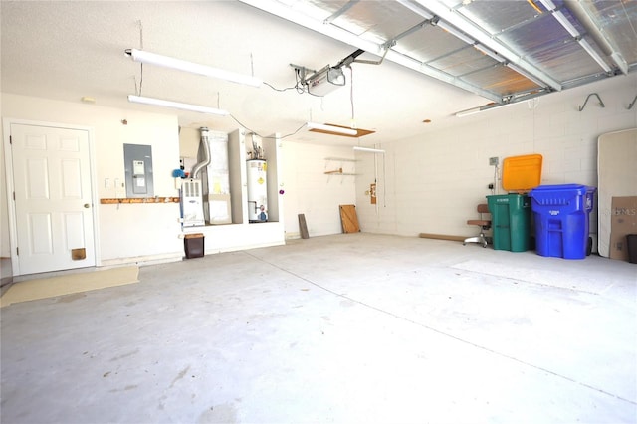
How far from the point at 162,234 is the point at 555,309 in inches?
228

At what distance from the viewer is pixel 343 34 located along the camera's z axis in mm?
2637

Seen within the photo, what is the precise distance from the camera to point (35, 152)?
4.23m

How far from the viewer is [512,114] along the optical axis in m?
5.66

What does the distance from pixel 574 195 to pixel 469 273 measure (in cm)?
220

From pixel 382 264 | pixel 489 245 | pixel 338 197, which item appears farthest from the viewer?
pixel 338 197

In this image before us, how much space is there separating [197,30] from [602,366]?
409 centimetres

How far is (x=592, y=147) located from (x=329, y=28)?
5.12 m

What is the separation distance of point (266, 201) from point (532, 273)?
5393 mm

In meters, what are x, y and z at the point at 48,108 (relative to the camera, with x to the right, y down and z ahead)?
(-4.22, -1.61, 4.32)

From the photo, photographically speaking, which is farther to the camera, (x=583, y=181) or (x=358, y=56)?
(x=583, y=181)

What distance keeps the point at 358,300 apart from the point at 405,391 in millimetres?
1381

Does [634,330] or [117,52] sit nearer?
[634,330]

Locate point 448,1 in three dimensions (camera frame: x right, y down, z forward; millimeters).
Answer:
(1083, -1755, 2309)

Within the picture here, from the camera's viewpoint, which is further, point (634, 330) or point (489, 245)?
point (489, 245)

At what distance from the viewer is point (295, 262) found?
4781mm

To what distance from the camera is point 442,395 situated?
56.1 inches

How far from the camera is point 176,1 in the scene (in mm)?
2332

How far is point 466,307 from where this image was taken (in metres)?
2.57

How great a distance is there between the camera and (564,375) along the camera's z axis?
1.56 metres

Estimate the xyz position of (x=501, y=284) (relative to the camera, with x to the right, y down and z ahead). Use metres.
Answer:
(2.12, 0.84, 3.21)

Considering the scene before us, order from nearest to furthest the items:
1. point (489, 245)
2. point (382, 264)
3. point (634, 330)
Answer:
point (634, 330), point (382, 264), point (489, 245)

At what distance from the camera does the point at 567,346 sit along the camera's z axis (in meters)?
1.84
